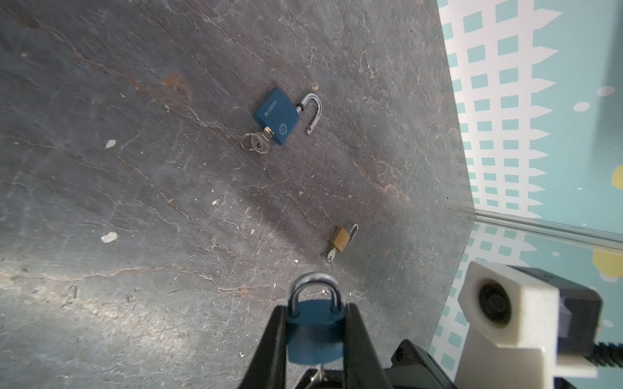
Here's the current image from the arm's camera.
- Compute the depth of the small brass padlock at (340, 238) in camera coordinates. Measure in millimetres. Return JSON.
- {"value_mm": 305}
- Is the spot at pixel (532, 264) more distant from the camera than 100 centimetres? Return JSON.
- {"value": false}
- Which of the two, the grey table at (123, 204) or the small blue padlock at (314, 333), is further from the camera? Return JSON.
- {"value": "grey table"}
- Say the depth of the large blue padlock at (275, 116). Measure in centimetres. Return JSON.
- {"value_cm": 21.2}
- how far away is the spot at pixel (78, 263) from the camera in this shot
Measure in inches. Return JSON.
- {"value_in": 5.9}
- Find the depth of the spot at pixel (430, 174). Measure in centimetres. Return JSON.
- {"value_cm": 48.5}
